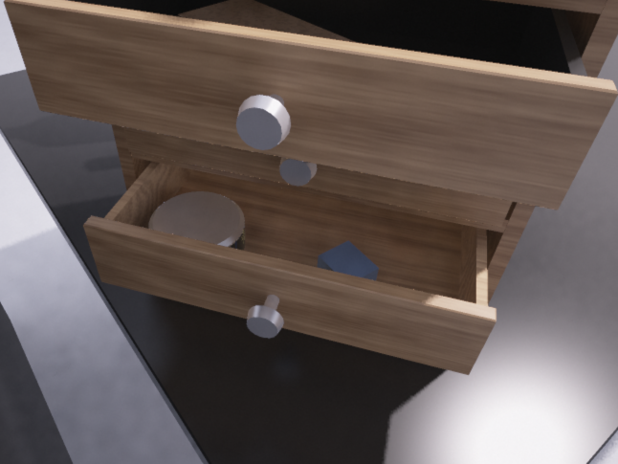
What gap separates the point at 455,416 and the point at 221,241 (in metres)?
0.269

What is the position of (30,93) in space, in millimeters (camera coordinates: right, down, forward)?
(-484, -241, 853)

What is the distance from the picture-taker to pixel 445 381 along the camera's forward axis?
49.8 cm

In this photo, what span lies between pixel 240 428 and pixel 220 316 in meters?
0.126

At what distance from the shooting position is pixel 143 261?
39.7cm

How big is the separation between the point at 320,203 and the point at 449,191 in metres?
0.174

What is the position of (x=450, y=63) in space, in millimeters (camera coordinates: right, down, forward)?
(65, -78, 236)

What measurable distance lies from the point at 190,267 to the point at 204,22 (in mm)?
192

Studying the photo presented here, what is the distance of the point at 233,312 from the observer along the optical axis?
0.412 meters

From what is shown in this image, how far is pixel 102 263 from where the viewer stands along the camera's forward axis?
0.413 meters

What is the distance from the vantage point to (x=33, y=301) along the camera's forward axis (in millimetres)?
1276

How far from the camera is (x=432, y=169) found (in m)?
0.272

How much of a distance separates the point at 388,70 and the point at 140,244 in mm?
237

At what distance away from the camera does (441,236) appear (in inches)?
19.68

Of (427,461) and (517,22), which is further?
(427,461)

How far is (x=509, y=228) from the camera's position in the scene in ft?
1.315

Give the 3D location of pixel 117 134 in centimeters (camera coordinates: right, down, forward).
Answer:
(-16.9, -8.6, 43.5)

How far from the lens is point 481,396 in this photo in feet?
1.604

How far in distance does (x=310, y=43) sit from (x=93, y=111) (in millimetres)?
146
